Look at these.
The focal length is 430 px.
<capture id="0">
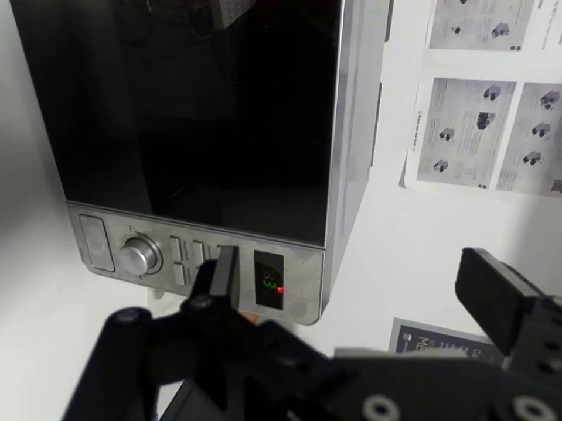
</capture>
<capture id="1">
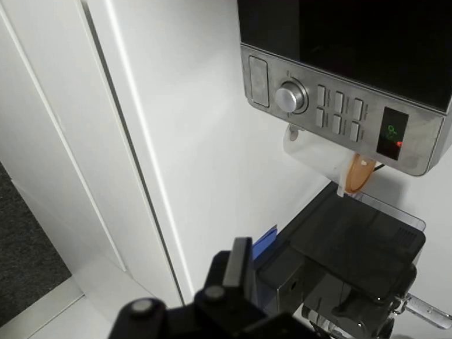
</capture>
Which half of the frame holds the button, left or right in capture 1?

right

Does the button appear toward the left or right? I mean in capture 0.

left

